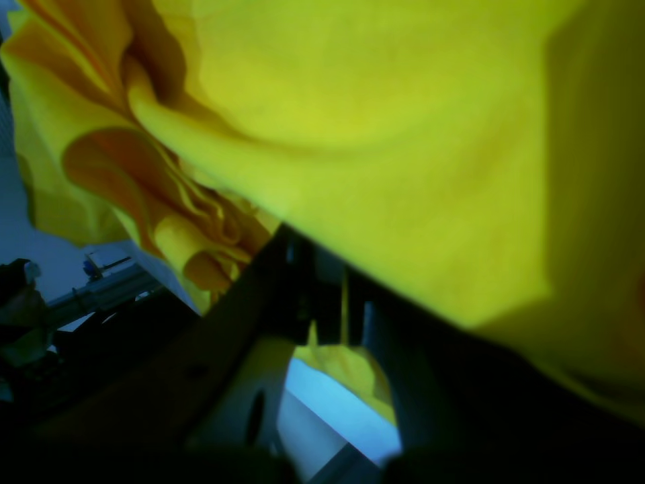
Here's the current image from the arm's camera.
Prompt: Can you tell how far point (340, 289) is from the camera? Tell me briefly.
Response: About 94 mm.

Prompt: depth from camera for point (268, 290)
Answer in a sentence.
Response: It's about 77 mm away.

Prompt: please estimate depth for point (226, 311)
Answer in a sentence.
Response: I'd say 72 mm.

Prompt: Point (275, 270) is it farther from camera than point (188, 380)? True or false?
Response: true

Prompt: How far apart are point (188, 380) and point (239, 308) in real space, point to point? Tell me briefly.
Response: Just about 18 mm.

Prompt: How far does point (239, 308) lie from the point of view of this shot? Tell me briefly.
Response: 72 mm, roughly.

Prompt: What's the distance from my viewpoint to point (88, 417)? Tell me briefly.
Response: 51 mm from the camera.

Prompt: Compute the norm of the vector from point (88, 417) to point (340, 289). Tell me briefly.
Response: 58 mm or so.

